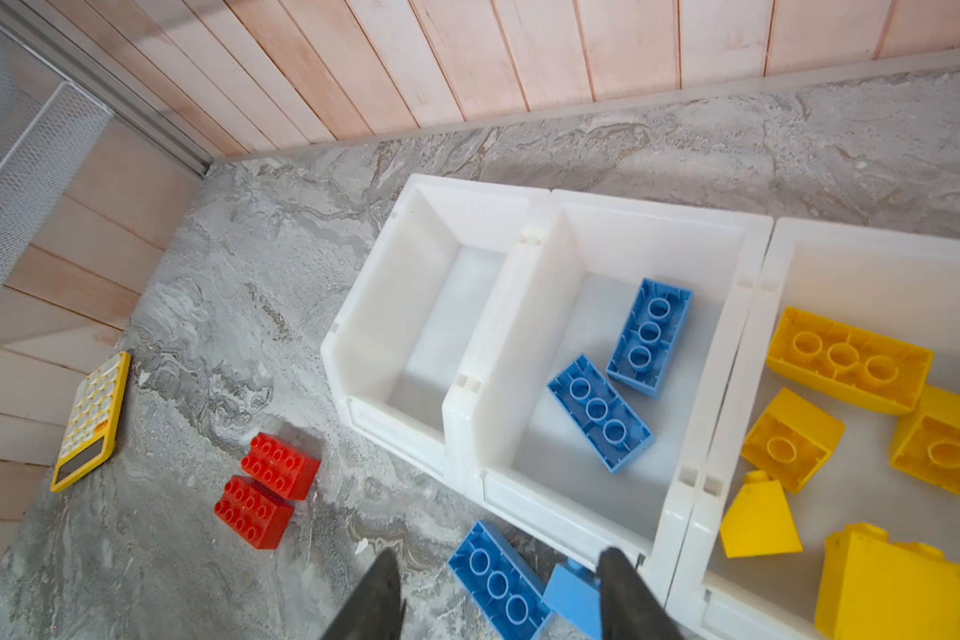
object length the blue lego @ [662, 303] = 65 mm.
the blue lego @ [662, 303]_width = 32 mm.
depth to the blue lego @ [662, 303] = 270 mm.
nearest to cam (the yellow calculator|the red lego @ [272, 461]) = The red lego.
